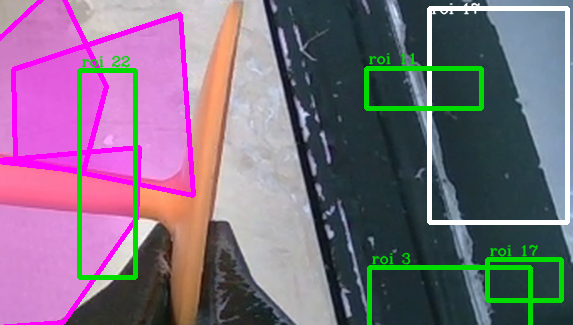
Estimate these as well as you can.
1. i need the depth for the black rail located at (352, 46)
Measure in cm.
38.5 centimeters.
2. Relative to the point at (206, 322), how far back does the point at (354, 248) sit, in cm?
26.4 centimeters.
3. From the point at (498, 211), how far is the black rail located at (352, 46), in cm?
11.2 centimeters.
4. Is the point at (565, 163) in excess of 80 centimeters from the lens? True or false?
False.
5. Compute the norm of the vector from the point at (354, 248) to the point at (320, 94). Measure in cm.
8.2 centimeters.
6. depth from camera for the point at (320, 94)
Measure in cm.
38.0 centimeters.
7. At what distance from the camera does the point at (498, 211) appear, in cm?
35.7 centimeters.
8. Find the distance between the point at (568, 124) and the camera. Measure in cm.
36.7 centimeters.
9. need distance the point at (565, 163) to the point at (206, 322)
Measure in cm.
30.5 centimeters.
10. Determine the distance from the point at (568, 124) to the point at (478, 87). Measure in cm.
4.7 centimeters.
